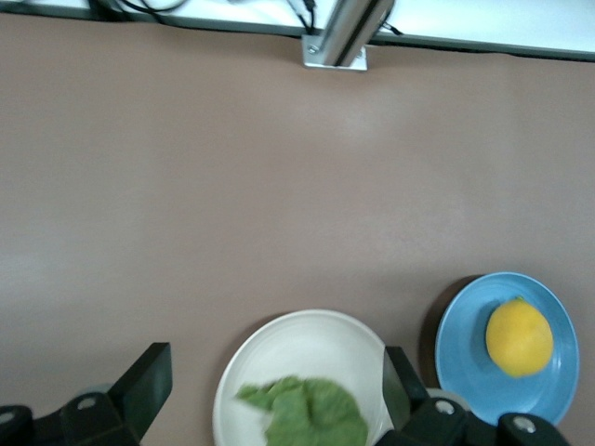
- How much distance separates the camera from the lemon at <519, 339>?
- 40.2 centimeters
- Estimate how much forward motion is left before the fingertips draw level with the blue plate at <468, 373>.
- 25.0 centimeters
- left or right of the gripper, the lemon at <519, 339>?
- right
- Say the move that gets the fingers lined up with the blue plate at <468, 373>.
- 20.9 centimeters to the right, 13.5 centimeters down
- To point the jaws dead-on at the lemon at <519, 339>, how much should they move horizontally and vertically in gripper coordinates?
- 25.6 centimeters to the right, 8.5 centimeters down
